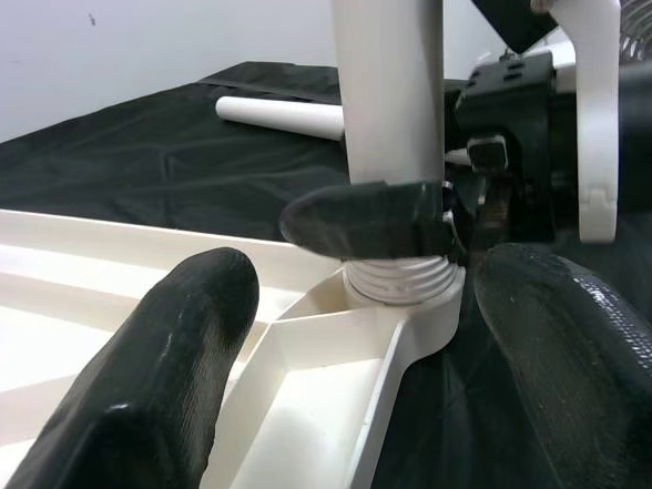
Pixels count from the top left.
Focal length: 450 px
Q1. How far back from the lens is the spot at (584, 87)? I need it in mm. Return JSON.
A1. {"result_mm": 114}

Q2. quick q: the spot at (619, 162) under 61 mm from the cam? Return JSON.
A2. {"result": false}

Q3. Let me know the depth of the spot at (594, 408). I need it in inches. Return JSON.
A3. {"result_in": 2.5}

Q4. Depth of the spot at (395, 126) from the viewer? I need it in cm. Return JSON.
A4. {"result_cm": 15.2}

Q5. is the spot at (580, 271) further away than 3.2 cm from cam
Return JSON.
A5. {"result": true}

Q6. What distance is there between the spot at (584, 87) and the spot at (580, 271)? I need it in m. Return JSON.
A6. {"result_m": 0.064}

